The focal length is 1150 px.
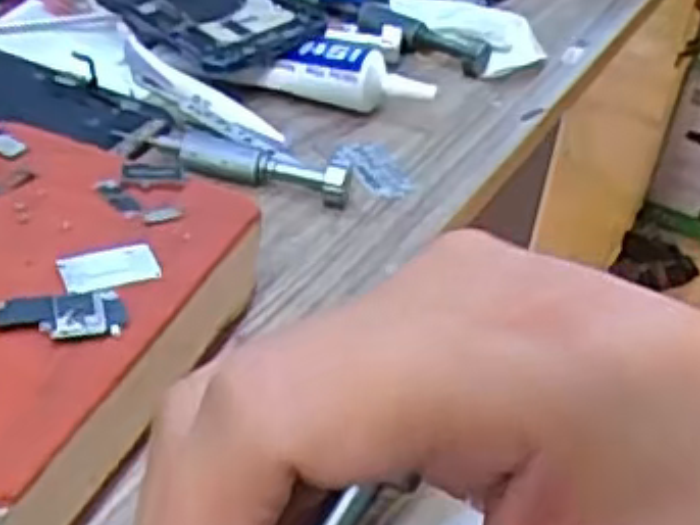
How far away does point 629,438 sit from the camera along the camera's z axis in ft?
0.600

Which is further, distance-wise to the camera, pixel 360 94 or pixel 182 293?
pixel 360 94

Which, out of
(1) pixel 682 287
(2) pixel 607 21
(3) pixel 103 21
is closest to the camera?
(3) pixel 103 21

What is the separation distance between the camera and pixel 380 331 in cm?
18.6

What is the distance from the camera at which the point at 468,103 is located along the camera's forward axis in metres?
0.564

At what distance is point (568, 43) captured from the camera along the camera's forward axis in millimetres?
620

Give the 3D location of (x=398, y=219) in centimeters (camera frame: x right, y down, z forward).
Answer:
(2.0, -1.8, 47.4)

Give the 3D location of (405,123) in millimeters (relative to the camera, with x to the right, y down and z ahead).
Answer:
(26, -65, 538)

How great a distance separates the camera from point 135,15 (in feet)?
1.859

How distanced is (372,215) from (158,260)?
0.409 feet

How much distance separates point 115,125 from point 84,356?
0.623ft

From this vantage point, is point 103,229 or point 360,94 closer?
point 103,229

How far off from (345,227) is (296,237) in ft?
0.068

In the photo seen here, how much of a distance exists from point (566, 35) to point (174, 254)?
0.327m

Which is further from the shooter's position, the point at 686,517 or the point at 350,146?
the point at 350,146

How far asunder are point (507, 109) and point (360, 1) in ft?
0.375

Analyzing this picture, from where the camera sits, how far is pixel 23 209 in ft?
1.278

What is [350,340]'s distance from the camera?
18.5 cm

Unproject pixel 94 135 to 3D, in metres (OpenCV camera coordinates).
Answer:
(-0.112, -0.056, 0.502)

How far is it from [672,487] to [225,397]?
2.91 inches

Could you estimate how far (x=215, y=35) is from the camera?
0.550m

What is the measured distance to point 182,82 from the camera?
1.741ft

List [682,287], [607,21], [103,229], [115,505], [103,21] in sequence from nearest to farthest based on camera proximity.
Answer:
[115,505] → [103,229] → [103,21] → [607,21] → [682,287]
